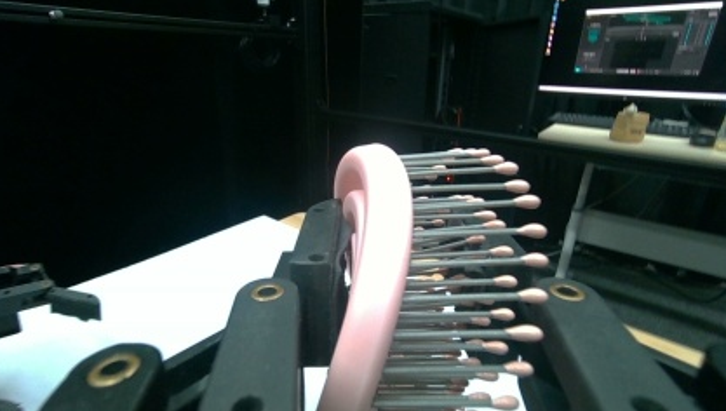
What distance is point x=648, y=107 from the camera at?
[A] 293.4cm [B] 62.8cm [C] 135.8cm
[C] 135.8cm
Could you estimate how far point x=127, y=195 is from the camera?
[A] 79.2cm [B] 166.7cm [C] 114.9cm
[C] 114.9cm
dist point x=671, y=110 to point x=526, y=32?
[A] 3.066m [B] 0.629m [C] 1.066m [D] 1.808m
[B] 0.629m
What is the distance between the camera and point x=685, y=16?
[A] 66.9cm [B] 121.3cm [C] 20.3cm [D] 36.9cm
[B] 121.3cm
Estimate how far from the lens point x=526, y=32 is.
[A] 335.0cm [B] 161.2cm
[B] 161.2cm
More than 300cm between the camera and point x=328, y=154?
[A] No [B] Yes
[A] No
